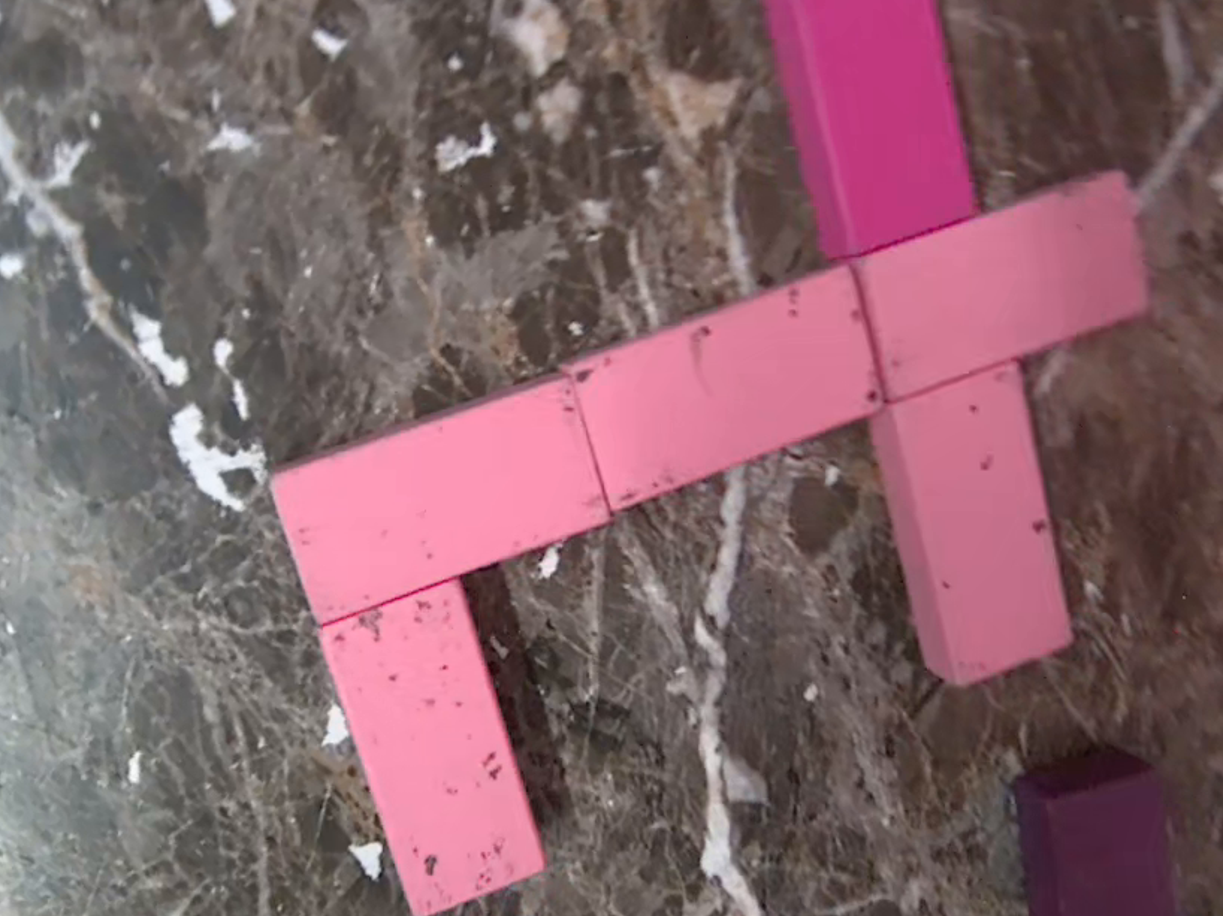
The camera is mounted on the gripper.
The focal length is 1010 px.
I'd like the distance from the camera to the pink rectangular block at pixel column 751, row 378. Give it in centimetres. Its depth is about 20.1 cm.
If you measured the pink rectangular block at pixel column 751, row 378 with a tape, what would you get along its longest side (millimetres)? 60 mm, roughly.
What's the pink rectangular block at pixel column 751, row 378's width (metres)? roughly 0.028 m
